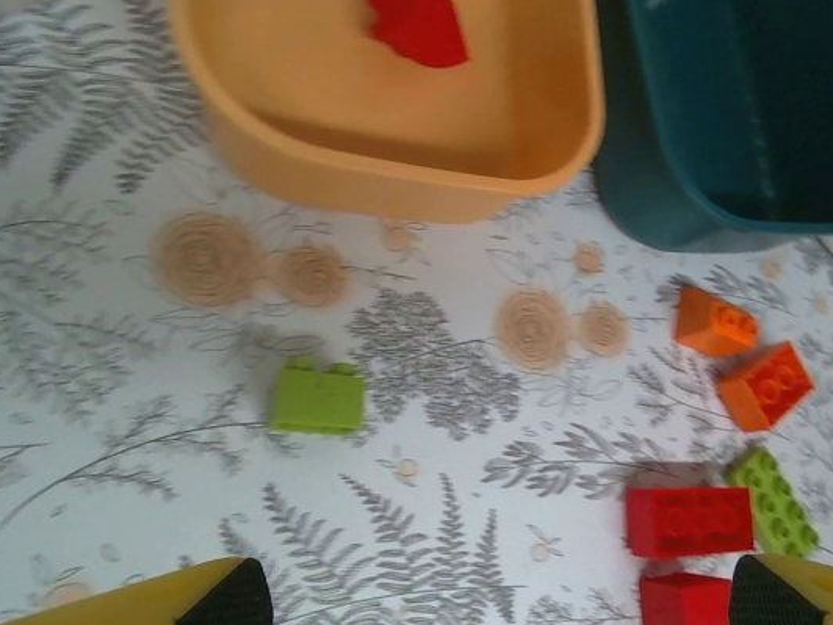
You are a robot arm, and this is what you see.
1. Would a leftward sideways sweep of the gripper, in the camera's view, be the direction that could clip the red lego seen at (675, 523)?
no
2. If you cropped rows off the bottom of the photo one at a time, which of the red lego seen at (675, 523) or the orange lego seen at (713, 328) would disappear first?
the red lego
